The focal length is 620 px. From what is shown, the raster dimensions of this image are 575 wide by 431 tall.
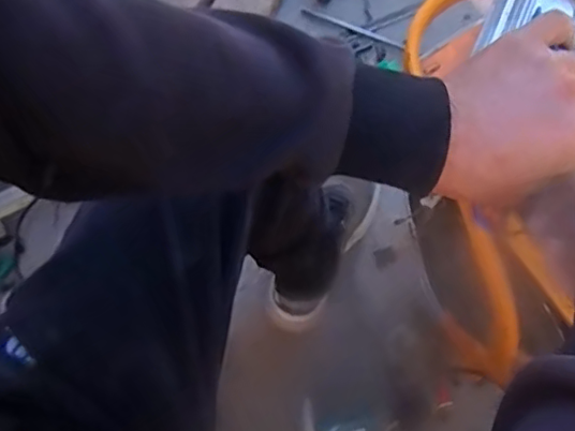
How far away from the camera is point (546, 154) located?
32.5cm

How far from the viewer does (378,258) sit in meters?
0.922

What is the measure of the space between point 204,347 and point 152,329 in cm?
4.6

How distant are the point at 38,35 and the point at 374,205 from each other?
0.731m

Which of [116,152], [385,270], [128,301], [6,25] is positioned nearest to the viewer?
[6,25]

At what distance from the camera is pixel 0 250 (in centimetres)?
99.5

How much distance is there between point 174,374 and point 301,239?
0.248 metres

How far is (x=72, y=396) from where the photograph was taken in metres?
0.493

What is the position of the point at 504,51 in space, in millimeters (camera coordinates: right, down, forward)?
(121, -91, 336)

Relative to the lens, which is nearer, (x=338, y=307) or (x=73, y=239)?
(x=73, y=239)

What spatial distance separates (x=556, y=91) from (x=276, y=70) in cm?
14.9

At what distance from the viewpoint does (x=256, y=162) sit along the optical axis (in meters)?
0.307

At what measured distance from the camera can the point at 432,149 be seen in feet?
1.075

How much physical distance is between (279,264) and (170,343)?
0.267m

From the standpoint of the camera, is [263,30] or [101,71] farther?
[263,30]

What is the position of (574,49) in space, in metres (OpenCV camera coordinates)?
(0.170, -0.098, 0.354)

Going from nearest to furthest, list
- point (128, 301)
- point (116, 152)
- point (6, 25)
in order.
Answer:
1. point (6, 25)
2. point (116, 152)
3. point (128, 301)

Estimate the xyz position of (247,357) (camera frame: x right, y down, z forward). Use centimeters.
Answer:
(-5.7, 21.0, 93.1)

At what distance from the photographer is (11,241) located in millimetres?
1000

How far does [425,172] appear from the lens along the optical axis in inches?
13.01

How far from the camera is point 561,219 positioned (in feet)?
1.252

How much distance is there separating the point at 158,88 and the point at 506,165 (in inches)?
7.19

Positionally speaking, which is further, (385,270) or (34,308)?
(385,270)
